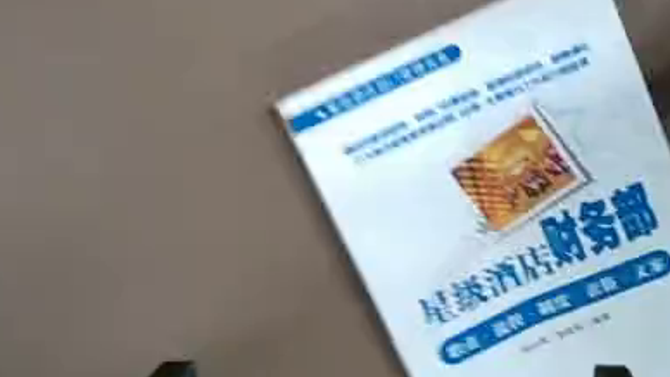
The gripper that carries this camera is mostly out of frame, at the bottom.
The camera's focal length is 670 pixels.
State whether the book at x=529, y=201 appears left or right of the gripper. Right
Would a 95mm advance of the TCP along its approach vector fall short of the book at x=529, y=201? Yes
